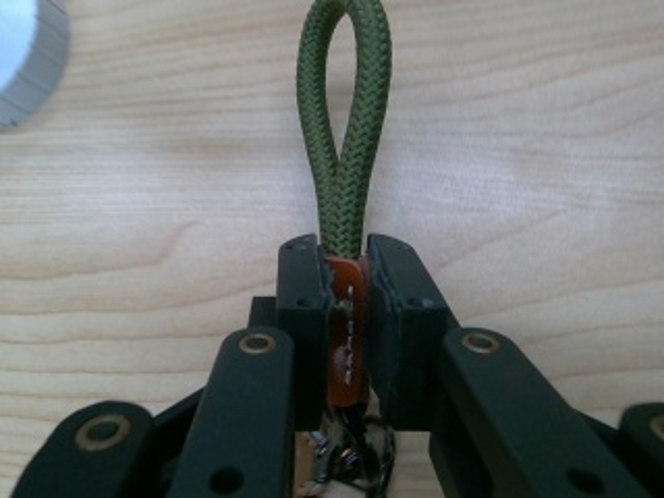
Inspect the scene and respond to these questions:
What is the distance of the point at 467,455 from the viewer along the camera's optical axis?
0.071 m

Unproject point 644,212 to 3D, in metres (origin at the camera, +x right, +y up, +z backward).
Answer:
(0.085, 0.010, -0.128)

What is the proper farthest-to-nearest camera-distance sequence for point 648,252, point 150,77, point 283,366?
1. point 150,77
2. point 648,252
3. point 283,366

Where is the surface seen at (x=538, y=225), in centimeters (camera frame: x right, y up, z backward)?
(5.8, 0.7, -13.0)

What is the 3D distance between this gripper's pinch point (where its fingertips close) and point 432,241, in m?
0.035

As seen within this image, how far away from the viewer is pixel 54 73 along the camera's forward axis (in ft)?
0.493

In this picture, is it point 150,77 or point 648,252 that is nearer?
point 648,252

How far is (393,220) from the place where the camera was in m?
0.135

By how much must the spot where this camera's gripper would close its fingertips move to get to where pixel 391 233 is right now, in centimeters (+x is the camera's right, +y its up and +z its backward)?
(1.5, 1.1, -2.2)

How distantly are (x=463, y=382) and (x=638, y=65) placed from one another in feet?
0.389

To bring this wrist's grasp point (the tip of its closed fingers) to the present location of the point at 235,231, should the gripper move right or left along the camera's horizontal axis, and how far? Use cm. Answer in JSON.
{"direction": "left", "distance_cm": 3.3}

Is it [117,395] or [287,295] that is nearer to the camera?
[287,295]

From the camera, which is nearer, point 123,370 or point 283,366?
point 283,366

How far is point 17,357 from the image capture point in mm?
144

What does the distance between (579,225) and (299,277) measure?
88 millimetres

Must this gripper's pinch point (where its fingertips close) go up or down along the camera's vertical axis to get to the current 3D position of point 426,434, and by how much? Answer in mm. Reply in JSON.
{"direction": "down", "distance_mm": 38}

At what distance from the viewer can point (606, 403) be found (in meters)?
0.124

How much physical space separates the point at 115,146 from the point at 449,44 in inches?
4.43

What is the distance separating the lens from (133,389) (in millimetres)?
138

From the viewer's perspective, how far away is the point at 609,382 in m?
0.124

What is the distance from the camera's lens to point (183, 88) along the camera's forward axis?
147 millimetres

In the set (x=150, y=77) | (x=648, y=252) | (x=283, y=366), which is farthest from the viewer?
(x=150, y=77)

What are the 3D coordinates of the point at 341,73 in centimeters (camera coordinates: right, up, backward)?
(0.3, 5.5, -14.1)

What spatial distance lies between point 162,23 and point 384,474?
15.3 centimetres

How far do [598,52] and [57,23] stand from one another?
6.83 inches

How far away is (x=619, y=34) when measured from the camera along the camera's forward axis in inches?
5.26

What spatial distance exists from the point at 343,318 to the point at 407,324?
0.020 meters
